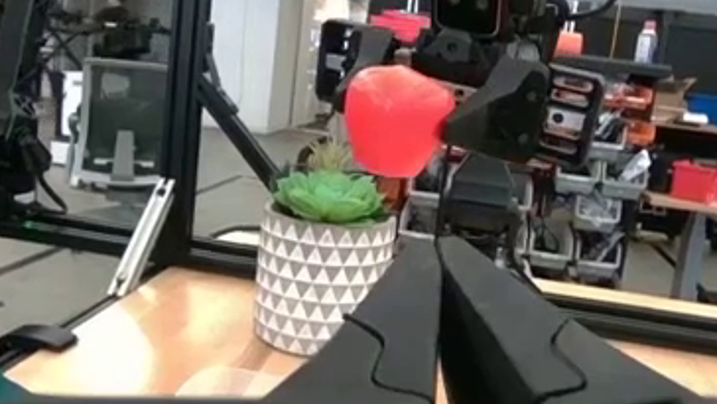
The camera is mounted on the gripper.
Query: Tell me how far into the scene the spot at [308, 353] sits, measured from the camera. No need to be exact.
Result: 23 in.
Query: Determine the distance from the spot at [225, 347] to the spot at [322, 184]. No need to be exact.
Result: 7 in.
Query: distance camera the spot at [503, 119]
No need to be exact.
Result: 14 in.
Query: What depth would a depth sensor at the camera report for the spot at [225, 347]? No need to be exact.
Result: 23 in.
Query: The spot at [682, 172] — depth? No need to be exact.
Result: 91 in.
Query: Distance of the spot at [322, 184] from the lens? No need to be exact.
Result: 23 in.
